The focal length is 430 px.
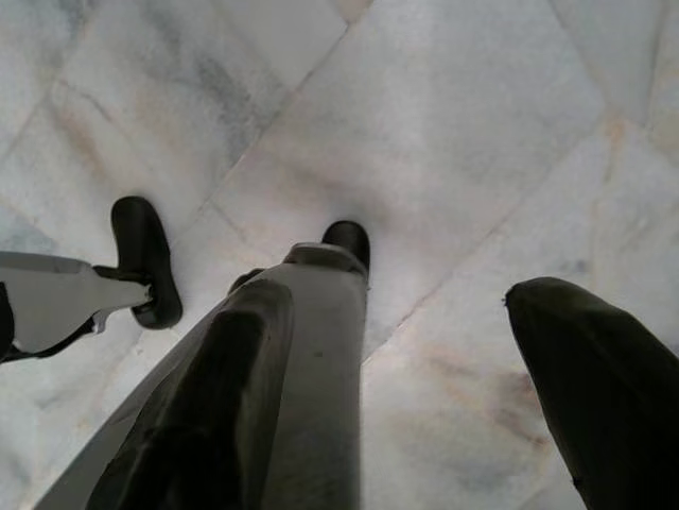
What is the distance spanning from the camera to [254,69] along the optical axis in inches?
23.13

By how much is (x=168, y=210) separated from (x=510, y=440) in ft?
1.969

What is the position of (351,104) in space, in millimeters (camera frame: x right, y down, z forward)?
(17, -198, 583)

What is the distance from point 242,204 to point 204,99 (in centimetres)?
15.3

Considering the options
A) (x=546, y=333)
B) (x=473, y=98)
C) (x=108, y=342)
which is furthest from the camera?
(x=108, y=342)

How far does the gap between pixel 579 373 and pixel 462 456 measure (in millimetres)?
652

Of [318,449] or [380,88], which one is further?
[380,88]

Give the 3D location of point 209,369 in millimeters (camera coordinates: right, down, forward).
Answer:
(-19, 17, 65)

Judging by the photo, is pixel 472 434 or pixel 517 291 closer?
pixel 517 291

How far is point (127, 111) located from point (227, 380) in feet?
2.150

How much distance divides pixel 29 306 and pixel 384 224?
0.410 meters

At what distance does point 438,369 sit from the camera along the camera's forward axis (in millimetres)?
628

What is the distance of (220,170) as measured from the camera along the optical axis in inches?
24.07

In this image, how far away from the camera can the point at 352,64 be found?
22.65 inches

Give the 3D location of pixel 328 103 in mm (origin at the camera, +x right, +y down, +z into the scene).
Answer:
(-14, -200, 585)

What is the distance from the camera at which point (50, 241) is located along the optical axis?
65.2 centimetres

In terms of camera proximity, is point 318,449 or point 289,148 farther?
point 289,148

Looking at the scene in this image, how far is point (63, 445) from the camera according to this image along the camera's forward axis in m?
0.704

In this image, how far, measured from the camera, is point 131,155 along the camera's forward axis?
2.038ft

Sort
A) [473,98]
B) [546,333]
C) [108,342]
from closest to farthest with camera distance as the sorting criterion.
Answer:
[546,333]
[473,98]
[108,342]

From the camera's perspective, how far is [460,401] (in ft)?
2.073

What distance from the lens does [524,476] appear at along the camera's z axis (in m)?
0.638

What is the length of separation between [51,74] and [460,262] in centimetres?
63.7
